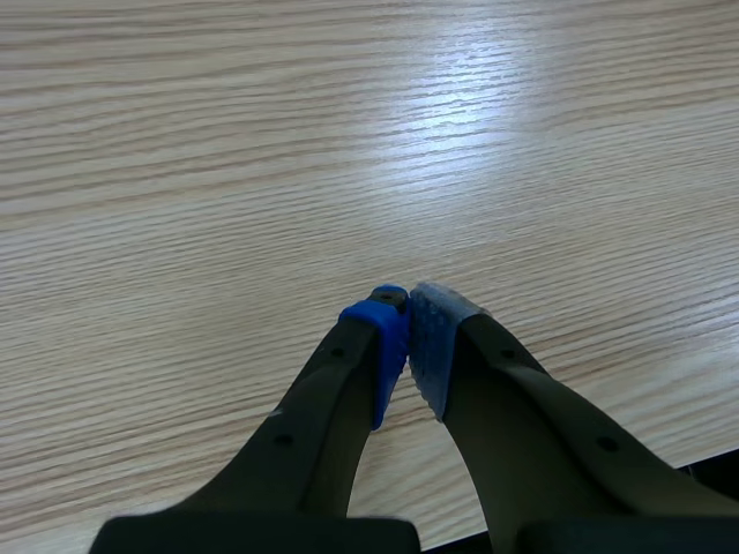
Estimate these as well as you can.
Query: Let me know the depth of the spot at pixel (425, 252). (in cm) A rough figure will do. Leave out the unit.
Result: 15
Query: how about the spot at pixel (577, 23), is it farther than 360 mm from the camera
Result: no
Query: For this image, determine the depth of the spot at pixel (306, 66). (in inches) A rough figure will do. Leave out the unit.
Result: 6
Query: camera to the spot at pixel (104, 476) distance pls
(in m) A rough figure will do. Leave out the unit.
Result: 0.13
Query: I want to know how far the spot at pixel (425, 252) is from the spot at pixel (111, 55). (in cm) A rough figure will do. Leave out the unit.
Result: 12
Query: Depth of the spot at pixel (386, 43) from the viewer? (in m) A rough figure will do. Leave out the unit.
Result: 0.16
